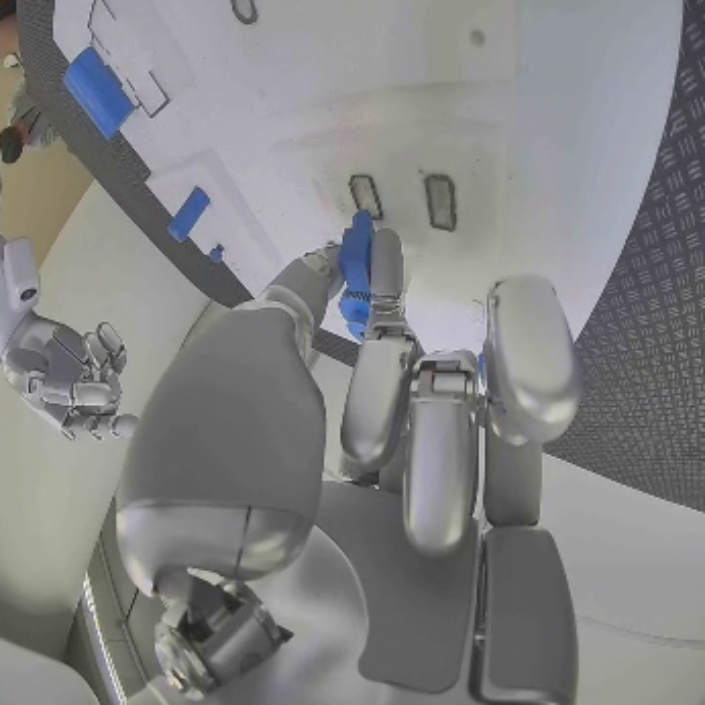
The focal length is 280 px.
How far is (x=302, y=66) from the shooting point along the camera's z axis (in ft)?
0.263

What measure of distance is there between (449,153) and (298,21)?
0.066 metres

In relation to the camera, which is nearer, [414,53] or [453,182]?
[414,53]

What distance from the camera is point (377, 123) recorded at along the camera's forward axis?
93 millimetres

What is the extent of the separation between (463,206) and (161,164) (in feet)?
0.869

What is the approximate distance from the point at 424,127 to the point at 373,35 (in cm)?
3.2

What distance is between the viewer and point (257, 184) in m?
0.164

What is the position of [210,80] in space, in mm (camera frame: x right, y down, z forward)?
(-75, -117, 105)

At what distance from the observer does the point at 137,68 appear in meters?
0.089

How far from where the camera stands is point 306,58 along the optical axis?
0.251 ft

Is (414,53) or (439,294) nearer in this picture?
(414,53)

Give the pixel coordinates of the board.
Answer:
(530,19)

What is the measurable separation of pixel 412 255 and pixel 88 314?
4.511 ft

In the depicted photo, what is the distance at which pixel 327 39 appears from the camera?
68 millimetres

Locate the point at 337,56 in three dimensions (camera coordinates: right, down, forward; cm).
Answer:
(-0.4, -8.1, 7.2)

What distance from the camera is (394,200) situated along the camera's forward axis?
116mm

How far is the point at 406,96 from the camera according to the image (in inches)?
3.17

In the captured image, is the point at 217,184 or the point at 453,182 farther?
the point at 217,184
